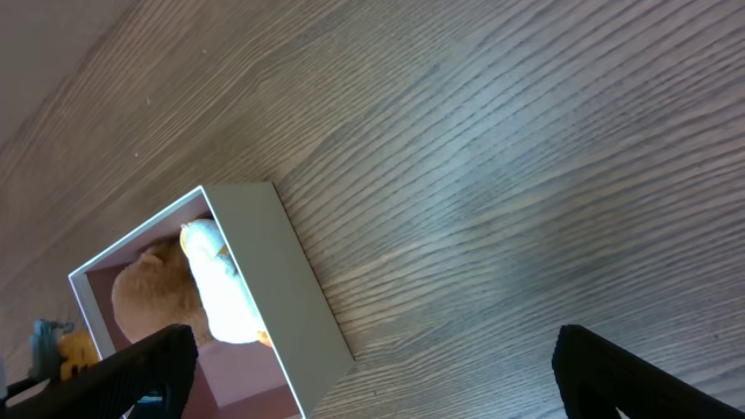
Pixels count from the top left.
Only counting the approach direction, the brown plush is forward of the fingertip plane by 7.8 inches.
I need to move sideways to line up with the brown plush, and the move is 7.5 inches left.
